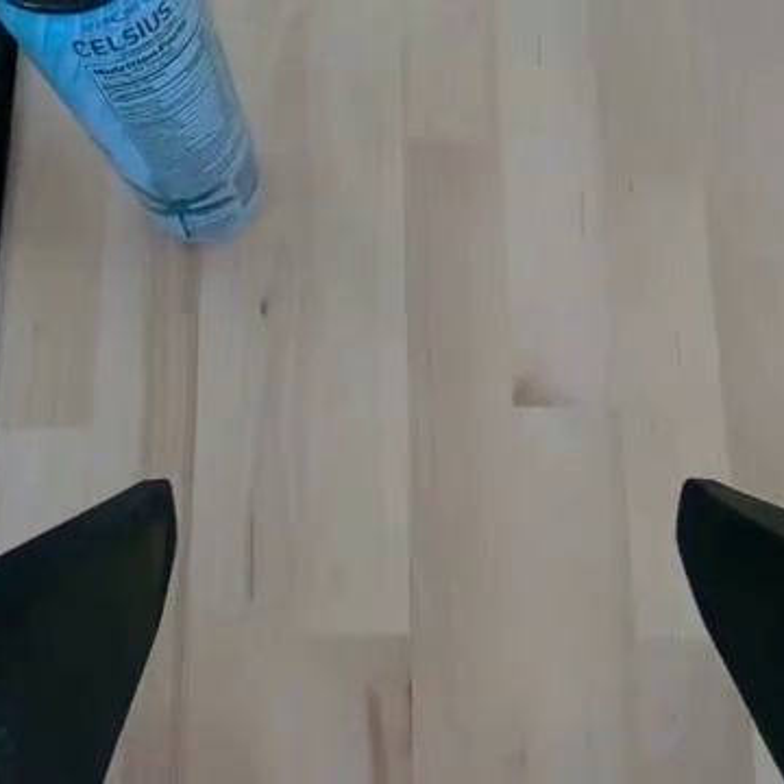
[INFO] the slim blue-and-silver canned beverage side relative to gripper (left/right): left
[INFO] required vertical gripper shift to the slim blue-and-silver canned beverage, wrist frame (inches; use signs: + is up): 3
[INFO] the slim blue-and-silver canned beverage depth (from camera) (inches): 8
